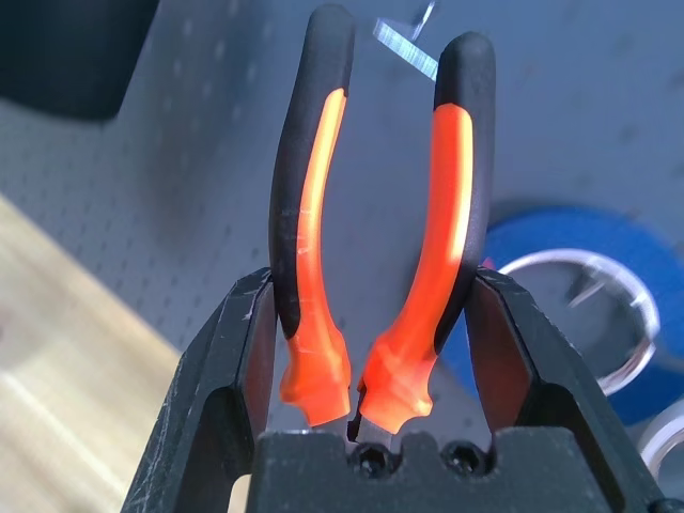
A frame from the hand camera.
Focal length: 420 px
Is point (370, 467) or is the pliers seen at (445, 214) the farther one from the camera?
The pliers seen at (445, 214).
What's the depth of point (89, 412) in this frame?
29.1 cm.
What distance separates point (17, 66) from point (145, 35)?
5.1 cm.
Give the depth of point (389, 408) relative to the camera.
12.6 cm.
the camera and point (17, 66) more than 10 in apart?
Nope.
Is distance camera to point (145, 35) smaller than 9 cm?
Nope.
